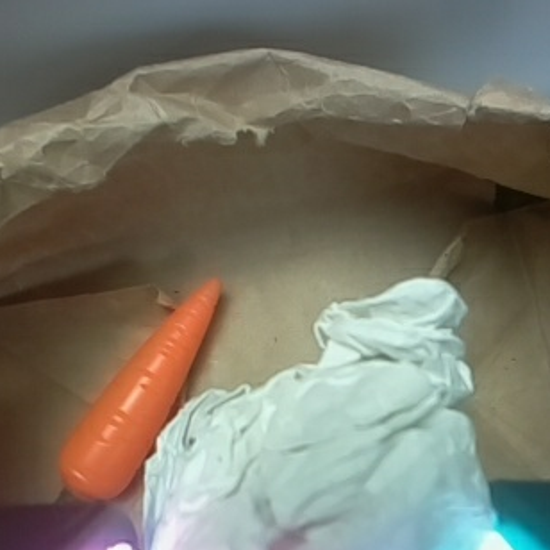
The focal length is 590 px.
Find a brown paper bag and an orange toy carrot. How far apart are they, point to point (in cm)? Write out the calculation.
Brown paper bag: pixel (297, 177), depth: about 23.4 cm
Orange toy carrot: pixel (108, 449), depth: about 21.9 cm
Gap in the image plane: about 12.7 cm
Depth gap = 23.4 - 21.9 = 1.5 cm
Distance = sqrt(gap in the image plane^2 + depth gap^2) = sqrt(12.7^2 + 1.5^2) = 12.8 cm
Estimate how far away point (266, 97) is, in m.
0.153
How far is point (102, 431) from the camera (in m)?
0.222
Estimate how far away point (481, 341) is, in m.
0.240
